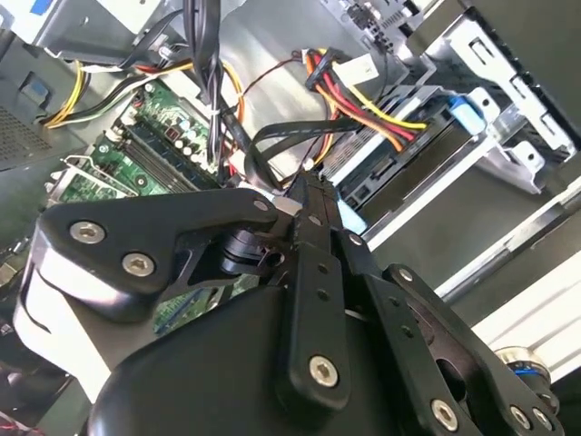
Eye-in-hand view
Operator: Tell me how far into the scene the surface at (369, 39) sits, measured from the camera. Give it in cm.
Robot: 29.4 cm
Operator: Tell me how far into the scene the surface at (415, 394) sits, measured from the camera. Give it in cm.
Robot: 6.6 cm
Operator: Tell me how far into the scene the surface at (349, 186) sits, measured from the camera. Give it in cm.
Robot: 19.2 cm
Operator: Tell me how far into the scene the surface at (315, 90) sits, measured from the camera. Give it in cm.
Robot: 19.3 cm
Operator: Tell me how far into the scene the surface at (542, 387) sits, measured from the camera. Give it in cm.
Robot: 36.6 cm
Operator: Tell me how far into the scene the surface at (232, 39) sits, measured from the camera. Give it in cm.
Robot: 30.3 cm
